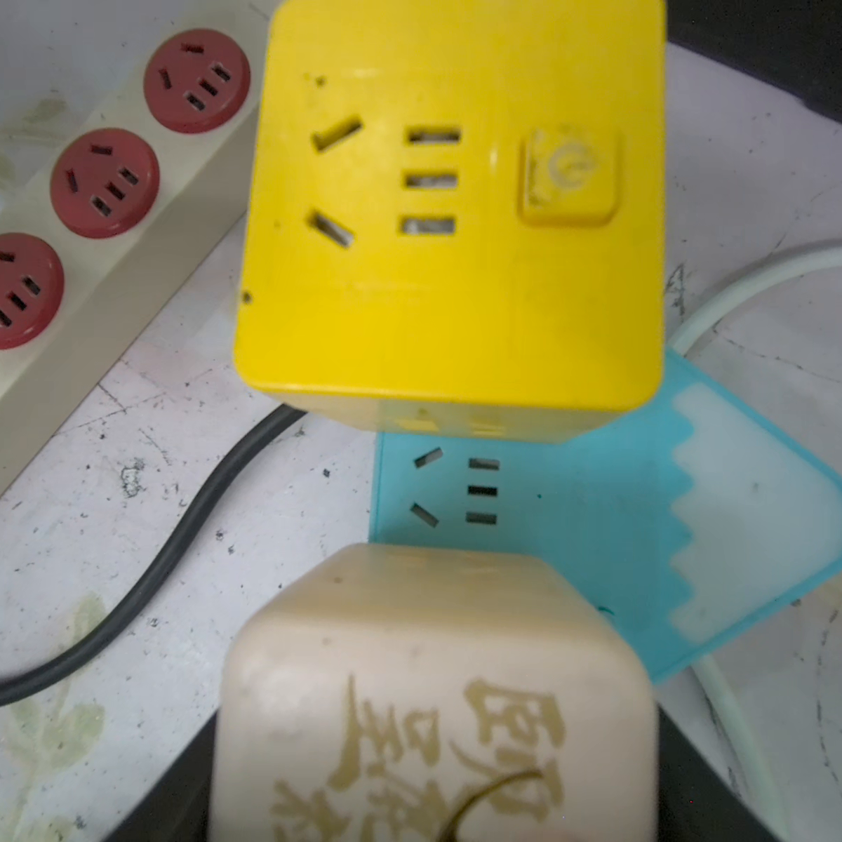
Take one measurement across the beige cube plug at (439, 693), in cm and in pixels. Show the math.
Actual size ≈ 5.4 cm
Edge pixels: (222, 693), (652, 693)
Size in the image = 652 - 222 = 430 px
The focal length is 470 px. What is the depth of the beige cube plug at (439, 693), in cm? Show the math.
Distance from the camera = focal length × actual size / size in the image = 470 × 5.4 / 430 = 5.9 cm
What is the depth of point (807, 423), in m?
0.161
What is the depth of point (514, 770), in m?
0.055
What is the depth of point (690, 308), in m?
0.170
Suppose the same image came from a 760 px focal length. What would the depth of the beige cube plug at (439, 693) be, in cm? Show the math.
Distance from the camera = focal length × actual size / size in the image = 760 × 5.4 / 430 = 9.5 cm
